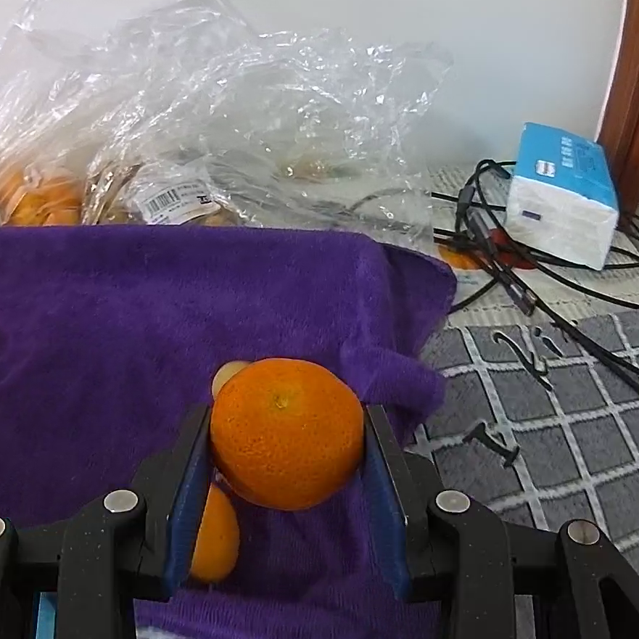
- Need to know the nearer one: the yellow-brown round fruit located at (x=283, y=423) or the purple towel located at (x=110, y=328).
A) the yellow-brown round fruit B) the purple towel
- A)
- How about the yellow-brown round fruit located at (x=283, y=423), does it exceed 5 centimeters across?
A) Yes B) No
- B)
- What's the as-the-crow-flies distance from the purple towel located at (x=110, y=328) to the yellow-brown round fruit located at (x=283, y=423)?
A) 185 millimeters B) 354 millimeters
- A)
